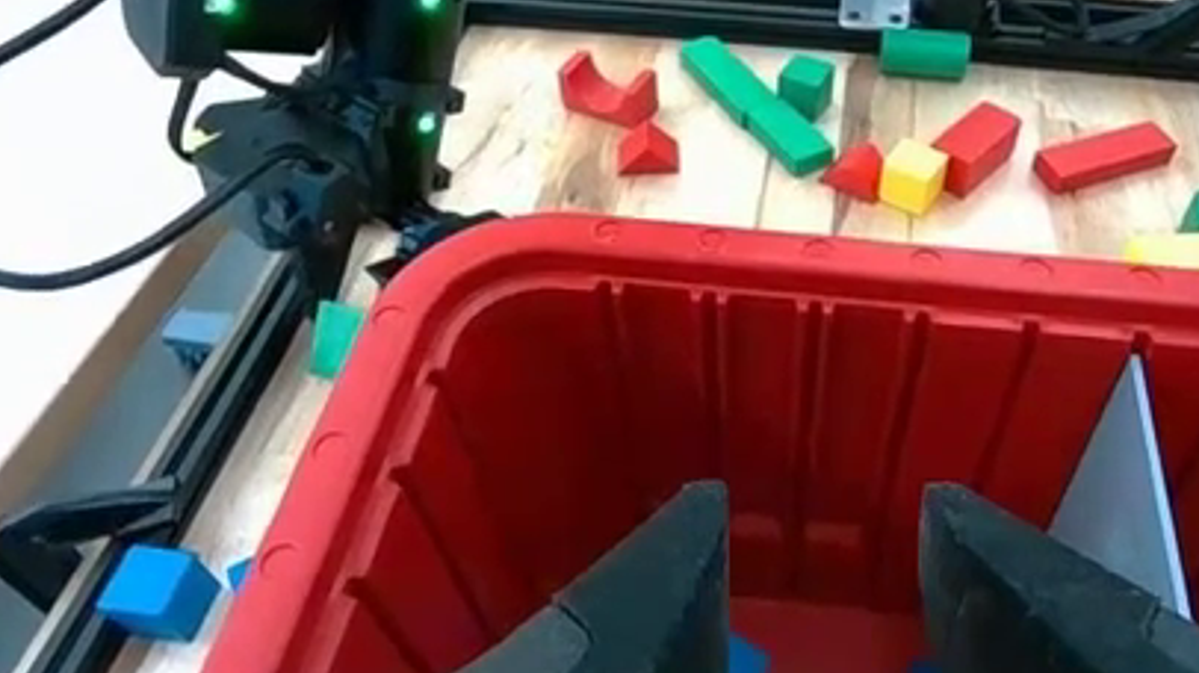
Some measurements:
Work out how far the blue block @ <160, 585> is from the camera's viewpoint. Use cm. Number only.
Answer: 40.1
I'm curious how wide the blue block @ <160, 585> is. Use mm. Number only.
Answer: 39
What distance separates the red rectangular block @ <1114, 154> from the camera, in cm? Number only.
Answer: 60.6
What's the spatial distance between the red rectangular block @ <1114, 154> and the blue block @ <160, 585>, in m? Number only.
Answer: 0.572
